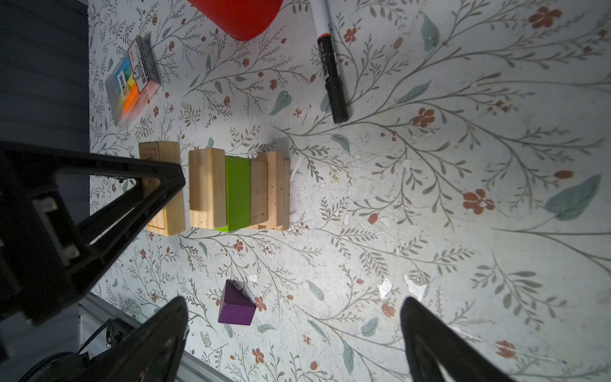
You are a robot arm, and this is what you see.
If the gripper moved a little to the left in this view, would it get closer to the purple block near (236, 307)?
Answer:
yes
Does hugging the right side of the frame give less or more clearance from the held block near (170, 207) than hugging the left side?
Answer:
more
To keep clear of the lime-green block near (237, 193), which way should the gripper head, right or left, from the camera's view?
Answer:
right
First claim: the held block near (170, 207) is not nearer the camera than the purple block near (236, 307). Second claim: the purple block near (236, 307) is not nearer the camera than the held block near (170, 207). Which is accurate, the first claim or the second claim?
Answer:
the second claim
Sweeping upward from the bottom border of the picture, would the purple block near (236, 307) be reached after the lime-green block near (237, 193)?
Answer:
no
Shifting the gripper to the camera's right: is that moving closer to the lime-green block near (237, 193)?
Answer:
no
